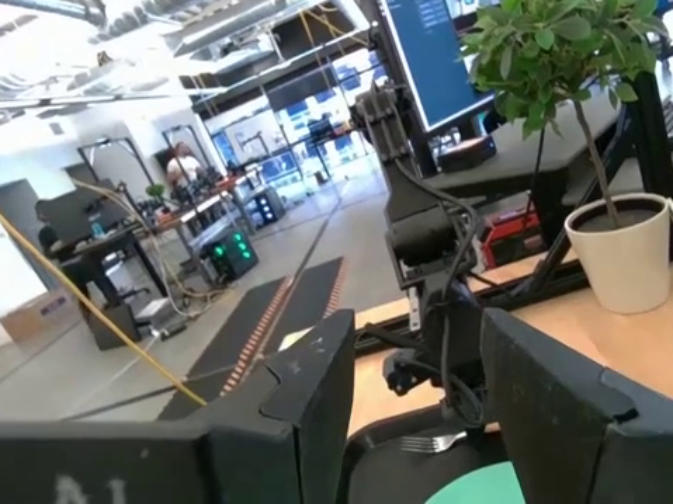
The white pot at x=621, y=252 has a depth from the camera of 0.594 m.
